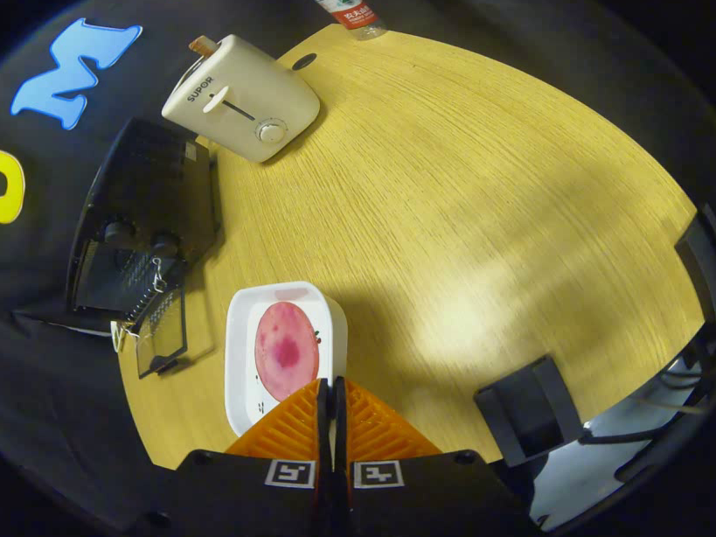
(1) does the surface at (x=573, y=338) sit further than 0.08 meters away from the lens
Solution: Yes.
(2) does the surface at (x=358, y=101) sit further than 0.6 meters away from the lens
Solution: No.
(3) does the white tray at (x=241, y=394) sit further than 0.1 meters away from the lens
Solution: Yes.
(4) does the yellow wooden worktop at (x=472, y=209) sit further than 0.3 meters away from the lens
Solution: No.
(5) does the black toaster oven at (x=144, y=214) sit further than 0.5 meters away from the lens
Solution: No.
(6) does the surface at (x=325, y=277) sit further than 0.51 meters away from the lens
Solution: No.
